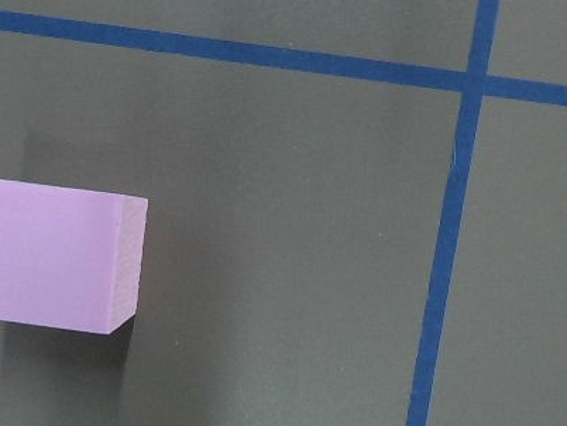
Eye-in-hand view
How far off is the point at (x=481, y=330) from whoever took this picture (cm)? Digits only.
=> 33.3
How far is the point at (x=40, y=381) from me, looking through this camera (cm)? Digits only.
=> 32.6
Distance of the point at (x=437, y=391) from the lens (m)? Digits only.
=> 0.333
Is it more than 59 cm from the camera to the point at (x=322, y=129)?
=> No
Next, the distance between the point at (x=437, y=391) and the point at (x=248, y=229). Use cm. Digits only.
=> 12.6
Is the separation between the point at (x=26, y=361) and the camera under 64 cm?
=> Yes
